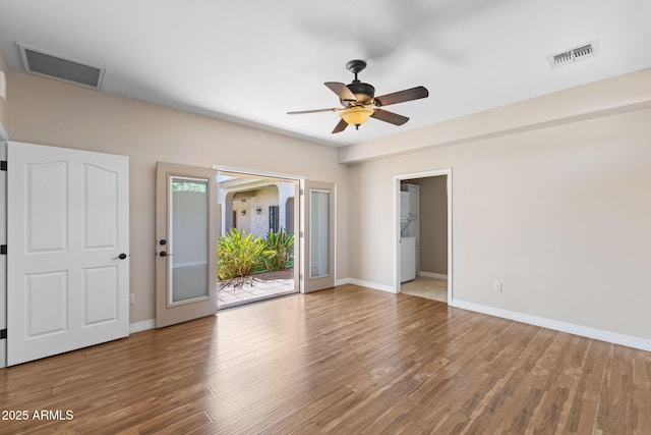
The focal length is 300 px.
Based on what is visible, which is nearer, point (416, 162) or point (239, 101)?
point (239, 101)

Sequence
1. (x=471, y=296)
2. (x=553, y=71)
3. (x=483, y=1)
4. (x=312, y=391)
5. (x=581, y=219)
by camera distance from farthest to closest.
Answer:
(x=471, y=296) → (x=581, y=219) → (x=553, y=71) → (x=312, y=391) → (x=483, y=1)

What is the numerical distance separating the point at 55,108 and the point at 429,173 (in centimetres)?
495

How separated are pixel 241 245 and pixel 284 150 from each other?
2.93 metres

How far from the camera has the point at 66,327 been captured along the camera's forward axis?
9.84 feet

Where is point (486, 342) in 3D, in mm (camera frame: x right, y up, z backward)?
(1790, -1389, -3287)

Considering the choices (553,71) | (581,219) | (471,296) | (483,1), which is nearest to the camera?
(483,1)

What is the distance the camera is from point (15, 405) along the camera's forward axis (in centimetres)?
217

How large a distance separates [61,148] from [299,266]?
12.3ft

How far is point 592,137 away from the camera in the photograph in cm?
346

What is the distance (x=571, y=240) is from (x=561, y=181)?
28.7 inches

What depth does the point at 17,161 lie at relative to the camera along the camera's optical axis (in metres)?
2.77

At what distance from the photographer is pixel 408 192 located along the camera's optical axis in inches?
267

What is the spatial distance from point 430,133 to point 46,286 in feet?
16.6

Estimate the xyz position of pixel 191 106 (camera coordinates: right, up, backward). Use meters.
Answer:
(-1.72, 1.43, -3.81)

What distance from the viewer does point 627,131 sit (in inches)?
129

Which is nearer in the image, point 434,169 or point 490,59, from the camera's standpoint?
point 490,59

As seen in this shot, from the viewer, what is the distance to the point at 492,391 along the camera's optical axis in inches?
92.9

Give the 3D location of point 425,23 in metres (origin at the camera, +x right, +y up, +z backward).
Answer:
(0.74, 1.44, -2.20)

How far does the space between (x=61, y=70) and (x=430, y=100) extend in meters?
3.92

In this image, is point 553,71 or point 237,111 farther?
point 237,111

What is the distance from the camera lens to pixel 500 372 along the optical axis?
2.65 meters

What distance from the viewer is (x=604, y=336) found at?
3334 mm
